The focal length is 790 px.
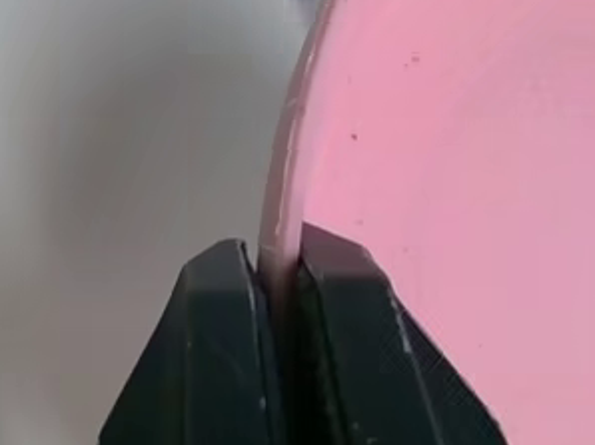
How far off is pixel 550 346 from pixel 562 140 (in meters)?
0.04

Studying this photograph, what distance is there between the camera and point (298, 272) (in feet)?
0.27

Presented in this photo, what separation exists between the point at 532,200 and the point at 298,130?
2.79 inches

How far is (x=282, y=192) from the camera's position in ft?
0.28

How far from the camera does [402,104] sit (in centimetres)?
12.8

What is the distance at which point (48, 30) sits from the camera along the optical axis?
225mm

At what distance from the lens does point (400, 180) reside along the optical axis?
0.419 ft

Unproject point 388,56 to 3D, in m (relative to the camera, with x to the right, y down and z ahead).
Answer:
(0.014, -0.026, 0.126)

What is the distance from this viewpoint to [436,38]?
134 mm

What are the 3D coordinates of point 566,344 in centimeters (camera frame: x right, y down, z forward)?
(4.6, 2.1, 14.5)

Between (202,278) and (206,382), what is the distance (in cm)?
1.4

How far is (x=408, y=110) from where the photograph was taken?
0.13 meters

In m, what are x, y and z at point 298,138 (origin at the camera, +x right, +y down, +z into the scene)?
(0.000, -0.009, 0.088)

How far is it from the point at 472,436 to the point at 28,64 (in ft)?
0.59

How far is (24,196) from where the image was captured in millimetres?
199

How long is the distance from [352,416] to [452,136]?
80mm

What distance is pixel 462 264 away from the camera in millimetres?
134
